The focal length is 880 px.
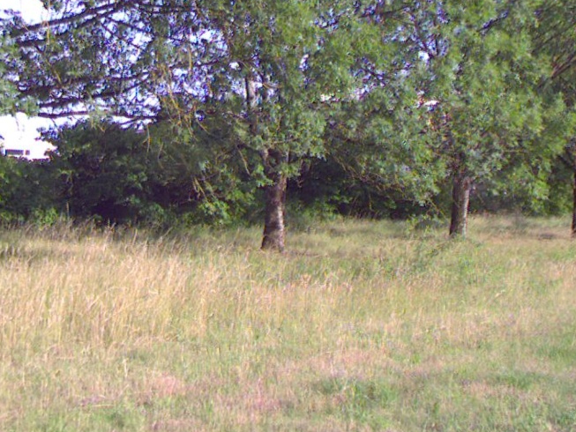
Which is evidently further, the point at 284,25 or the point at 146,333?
the point at 284,25

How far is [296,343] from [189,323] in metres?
1.28

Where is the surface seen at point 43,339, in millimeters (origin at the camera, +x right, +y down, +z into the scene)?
(-2406, 1188, 8407)

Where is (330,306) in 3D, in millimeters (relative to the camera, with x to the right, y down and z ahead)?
(521, 1165, 12121)

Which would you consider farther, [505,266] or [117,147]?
[117,147]

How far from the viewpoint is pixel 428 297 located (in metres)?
13.9

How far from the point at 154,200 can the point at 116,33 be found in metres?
14.2

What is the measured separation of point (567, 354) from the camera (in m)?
9.19

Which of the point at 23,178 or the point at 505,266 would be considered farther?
the point at 23,178

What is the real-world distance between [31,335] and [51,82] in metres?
6.85

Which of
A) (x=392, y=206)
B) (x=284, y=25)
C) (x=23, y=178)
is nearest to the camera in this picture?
(x=284, y=25)

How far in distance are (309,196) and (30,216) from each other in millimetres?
15197

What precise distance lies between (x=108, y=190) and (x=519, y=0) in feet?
41.0

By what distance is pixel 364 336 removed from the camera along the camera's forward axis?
9.87m

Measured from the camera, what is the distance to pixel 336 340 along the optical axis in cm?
938

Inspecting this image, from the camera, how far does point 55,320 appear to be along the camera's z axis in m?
8.81

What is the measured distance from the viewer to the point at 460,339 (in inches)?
404

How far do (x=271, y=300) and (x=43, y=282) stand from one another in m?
3.17

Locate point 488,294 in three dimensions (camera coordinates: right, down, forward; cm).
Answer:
(313, 121, 1515)

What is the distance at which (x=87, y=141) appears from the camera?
26.6 metres

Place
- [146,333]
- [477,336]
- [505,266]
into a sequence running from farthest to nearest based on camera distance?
[505,266] → [477,336] → [146,333]

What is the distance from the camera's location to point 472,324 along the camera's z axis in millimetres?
11283

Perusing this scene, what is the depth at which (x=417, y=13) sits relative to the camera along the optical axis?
19536mm
